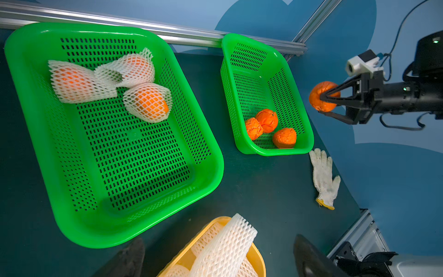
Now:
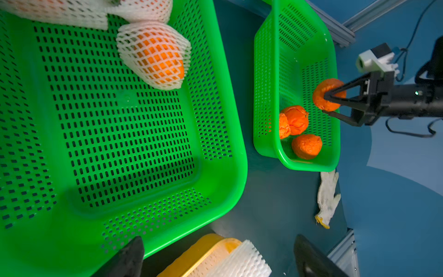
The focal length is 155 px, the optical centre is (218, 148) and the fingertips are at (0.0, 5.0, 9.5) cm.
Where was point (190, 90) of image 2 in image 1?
[176, 118]
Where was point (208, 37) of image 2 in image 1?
[179, 82]
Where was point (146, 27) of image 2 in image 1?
[139, 88]
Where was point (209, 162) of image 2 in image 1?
[199, 165]
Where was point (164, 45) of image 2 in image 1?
[151, 94]
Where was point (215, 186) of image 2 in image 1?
[203, 179]
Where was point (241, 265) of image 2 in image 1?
[233, 231]
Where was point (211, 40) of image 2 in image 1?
[181, 83]
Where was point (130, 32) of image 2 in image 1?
[130, 93]
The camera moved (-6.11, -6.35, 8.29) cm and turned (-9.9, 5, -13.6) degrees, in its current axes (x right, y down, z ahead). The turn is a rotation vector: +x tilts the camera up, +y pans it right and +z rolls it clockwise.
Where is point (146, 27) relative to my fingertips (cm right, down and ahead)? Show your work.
Match in image 1: (139, 88)
Lens distortion: small, but non-square pixels can throw off triangulation
Depth by eye ≈ 20.1 cm
Right of the camera ≈ -9.4 cm
Down from the camera ≈ -14.6 cm
From the fingertips = (right, down, depth) − fingertips = (-9.4, -14.6, 20.1) − (0.0, 5.0, 9.5) = (-9.4, -19.6, 10.6) cm
Would the fingertips close on that exact spot? no
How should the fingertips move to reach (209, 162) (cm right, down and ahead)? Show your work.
Match in image 1: (199, 165)
Lens distortion: small
Corrected for the turn = (199, 165) rotated by (9.9, -5, 13.6) degrees = (185, 132)
Disparity in y = 132 − 162 = -30 px
Pixels from centre = 132 − 148 = -16 px
Depth = (focal length × move down − pixels from centre × move ahead) / disparity = (155 × (-6.35) − (-16) × 8.29) / (-30) = (-984.25 − (-132.64)) / (-30) = -851.61 / (-30) = 28.4 cm
Right of the camera ≈ -1.8 cm
Down from the camera ≈ 2.4 cm
From the fingertips = (right, down, depth) − fingertips = (-1.8, 2.4, 28.4) − (0.0, 5.0, 9.5) = (-1.8, -2.6, 18.9) cm
Would the fingertips close on that exact spot? no
